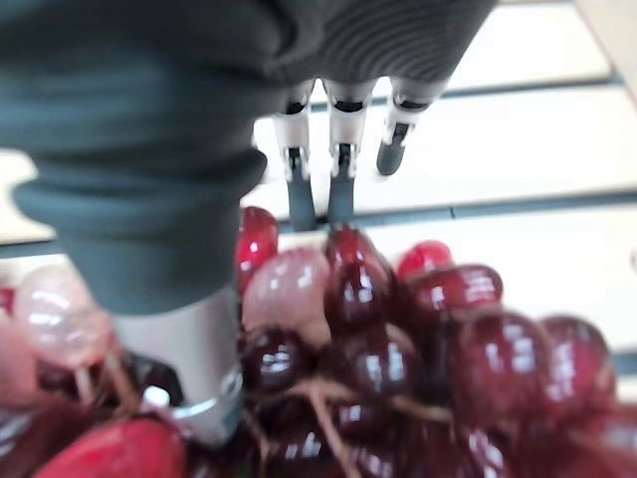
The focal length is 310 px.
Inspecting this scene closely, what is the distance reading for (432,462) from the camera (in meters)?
0.088

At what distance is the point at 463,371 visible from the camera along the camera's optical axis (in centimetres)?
9.0

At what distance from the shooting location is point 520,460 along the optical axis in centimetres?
8.5

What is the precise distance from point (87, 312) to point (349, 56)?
0.107 meters

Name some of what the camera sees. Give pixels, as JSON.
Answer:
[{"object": "red grapes", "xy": [398, 330]}]

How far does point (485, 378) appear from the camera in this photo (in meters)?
0.087

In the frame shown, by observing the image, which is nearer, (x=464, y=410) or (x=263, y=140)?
(x=464, y=410)

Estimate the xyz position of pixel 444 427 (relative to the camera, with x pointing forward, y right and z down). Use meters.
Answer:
(0.091, 0.041, 0.050)

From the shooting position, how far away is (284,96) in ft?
0.202

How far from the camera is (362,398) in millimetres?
92

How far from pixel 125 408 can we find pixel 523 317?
12.0cm

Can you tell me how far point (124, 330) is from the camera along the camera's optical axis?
6.6 cm

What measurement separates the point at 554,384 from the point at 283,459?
79mm

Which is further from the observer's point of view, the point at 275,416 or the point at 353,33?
the point at 275,416

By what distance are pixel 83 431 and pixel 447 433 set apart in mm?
104

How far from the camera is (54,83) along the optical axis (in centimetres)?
4.0

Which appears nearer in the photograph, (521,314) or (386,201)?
(521,314)

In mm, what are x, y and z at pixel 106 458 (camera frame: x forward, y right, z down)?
(74, -46, 48)
